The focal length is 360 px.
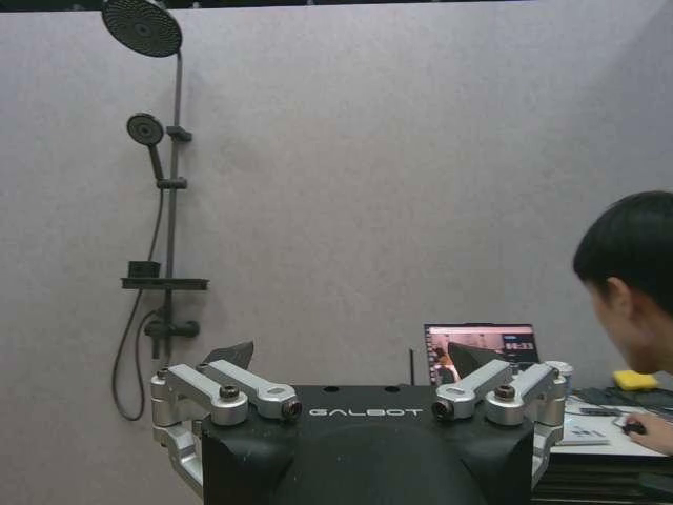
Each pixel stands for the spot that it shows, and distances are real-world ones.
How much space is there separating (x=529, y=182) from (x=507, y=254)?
0.958ft

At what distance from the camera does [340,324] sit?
4.347 feet

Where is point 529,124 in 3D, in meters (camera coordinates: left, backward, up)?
(-0.750, -1.405, 0.442)

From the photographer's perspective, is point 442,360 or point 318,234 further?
point 318,234

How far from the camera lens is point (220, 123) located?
1.403 meters

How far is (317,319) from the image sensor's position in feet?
4.355

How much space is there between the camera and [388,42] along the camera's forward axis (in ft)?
4.647

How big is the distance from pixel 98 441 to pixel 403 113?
5.499 ft

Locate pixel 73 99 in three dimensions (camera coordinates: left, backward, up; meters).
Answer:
(1.036, -1.410, 0.548)

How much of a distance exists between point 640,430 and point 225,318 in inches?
49.42

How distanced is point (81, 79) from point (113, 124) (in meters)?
0.228

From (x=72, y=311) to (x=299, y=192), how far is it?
3.194ft

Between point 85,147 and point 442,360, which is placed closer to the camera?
point 442,360

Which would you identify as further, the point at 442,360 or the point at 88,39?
the point at 88,39

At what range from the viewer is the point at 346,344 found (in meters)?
1.317

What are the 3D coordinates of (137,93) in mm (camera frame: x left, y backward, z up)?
(779, -1410, 570)

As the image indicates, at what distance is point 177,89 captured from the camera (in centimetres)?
135.0

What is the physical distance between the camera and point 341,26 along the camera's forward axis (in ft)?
4.658

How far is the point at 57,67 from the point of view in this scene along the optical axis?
1417mm

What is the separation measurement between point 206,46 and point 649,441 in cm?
184.8

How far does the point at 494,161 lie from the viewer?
55.07 inches
